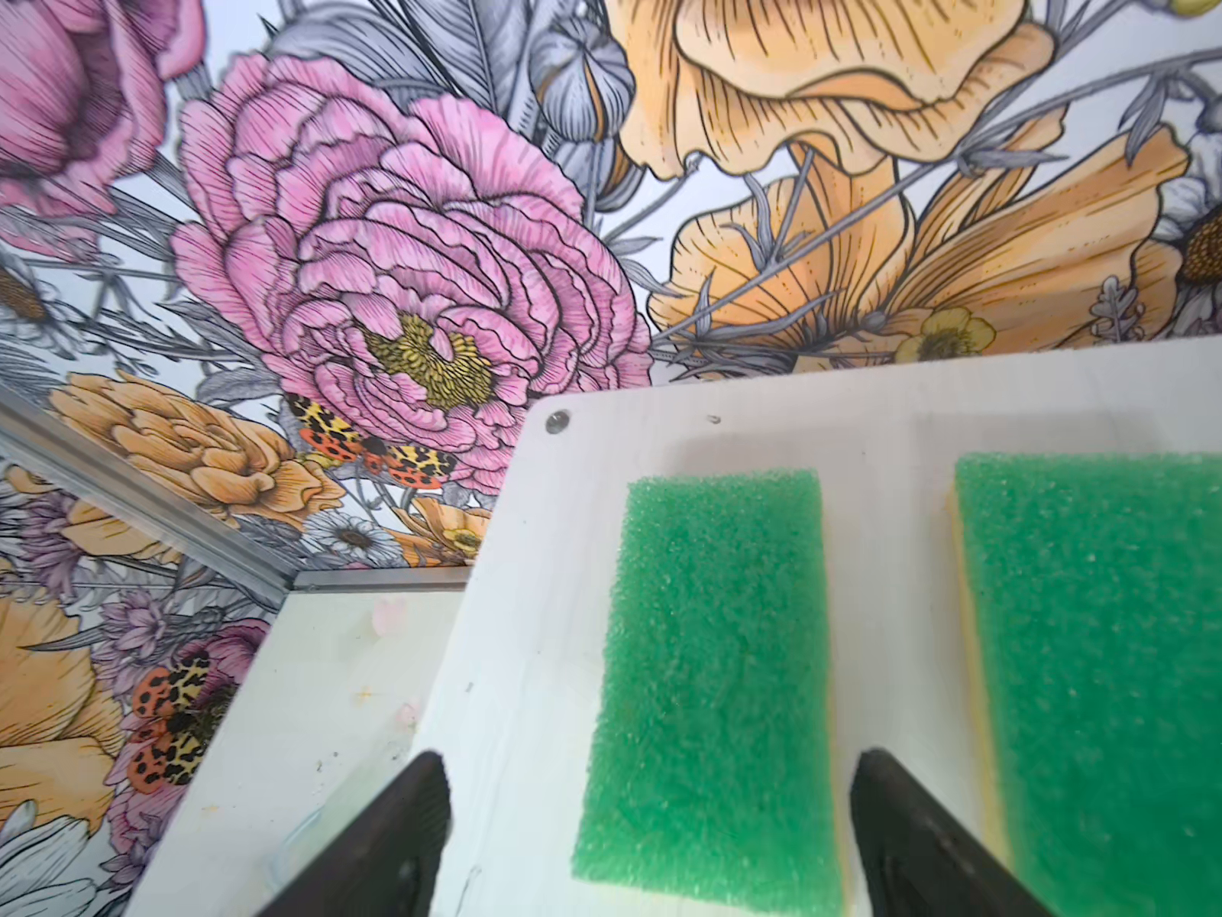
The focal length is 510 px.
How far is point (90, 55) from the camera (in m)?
0.27
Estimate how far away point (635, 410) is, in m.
0.24
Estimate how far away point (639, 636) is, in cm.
15.8
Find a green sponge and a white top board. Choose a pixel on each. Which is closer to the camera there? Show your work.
Green sponge: pixel (707, 800), depth ≈ 13.1 cm
White top board: pixel (1146, 393), depth ≈ 18.0 cm
Comparison: 13.1 < 18.0
Answer: green sponge
